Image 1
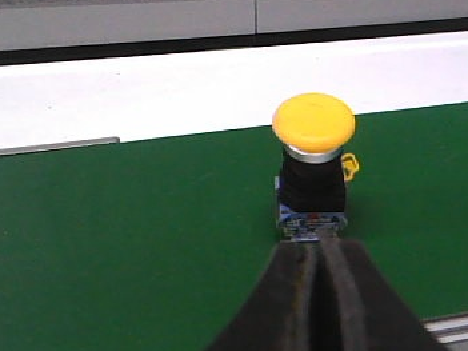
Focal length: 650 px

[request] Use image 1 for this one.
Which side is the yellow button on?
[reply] right
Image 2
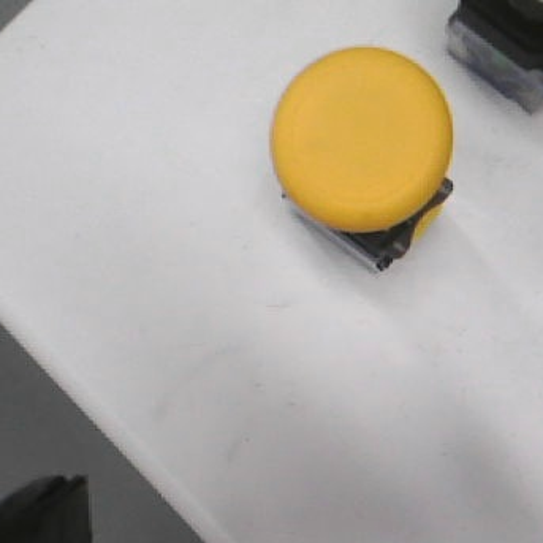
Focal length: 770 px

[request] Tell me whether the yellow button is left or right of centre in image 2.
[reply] right
